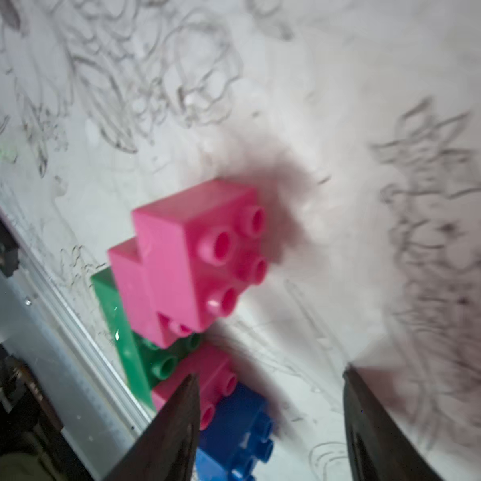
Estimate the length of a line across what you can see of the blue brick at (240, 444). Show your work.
Physical size: about 3.0 cm
Opposite edges: (209, 425), (267, 460)
Size in the image = sqrt((267 - 209)^2 + (460 - 425)^2) = 68 px
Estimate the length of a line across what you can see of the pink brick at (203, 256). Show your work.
Physical size: about 3.3 cm
Opposite edges: (146, 274), (259, 240)
Size in the image = sqrt((259 - 146)^2 + (274 - 240)^2) = 118 px
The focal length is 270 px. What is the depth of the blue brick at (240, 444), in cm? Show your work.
Distance = focal length * physical size / size in the image = 270 * 3.0 / 68 = 11.9 cm
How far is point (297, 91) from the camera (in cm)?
6.9
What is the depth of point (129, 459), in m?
0.062
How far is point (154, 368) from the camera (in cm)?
11.1
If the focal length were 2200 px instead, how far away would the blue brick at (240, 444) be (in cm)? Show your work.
Distance = focal length * physical size / size in the image = 2200 * 3.0 / 68 = 97.1 cm
